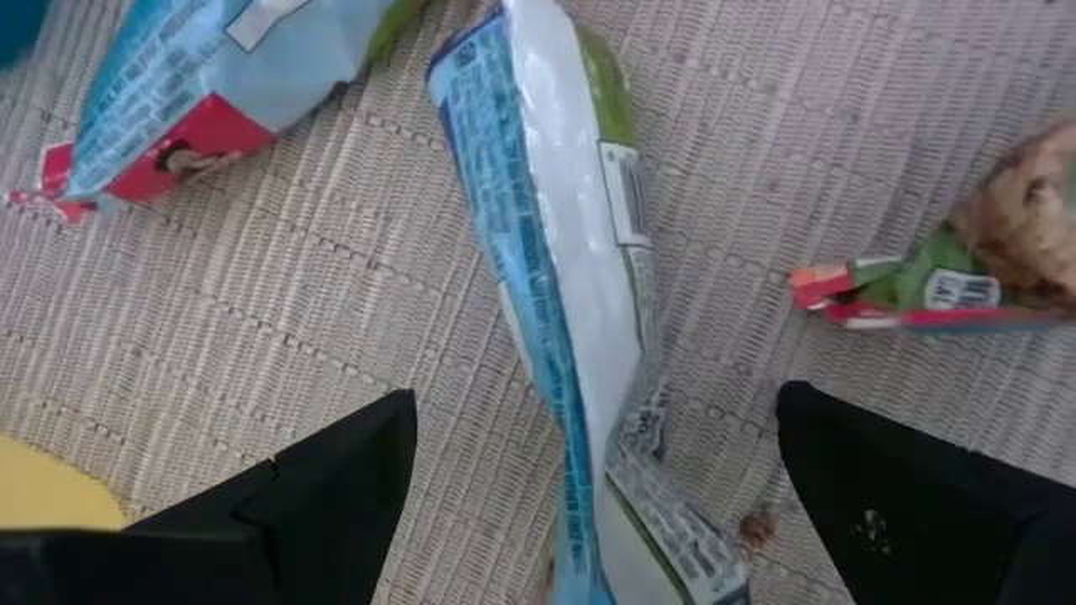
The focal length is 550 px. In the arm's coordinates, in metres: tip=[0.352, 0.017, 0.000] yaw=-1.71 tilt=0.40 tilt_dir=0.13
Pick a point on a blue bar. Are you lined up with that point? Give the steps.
Blue bar: pixel (542, 254)
Spot straight below the gripper: (592, 402)
Gap right in the picture ≈ -0.008 m
Gap up in the picture ≈ 0.027 m
Picture right, in the arm's axes = (cos(yaw), sin(yaw)) = (cos(-1.71), sin(-1.71)) = (-0.139, -0.990)
Picture up, in the arm's axes = (-sin(yaw), cos(yaw)) = (0.990, -0.139)
Move = gap right · picture right + gap up · picture up = -0.008 · (-0.139, -0.990) + 0.027 · (0.990, -0.139) = (0.028, 0.004) m
New position = tip + move = (0.352, 0.017) + (0.028, 0.004) = (0.380, 0.021) m
Distance to move = √(0.028² + 0.004²) = 0.028 m
Lined up (within 0.02 m)? 0.028 ≥ 0.02, so no
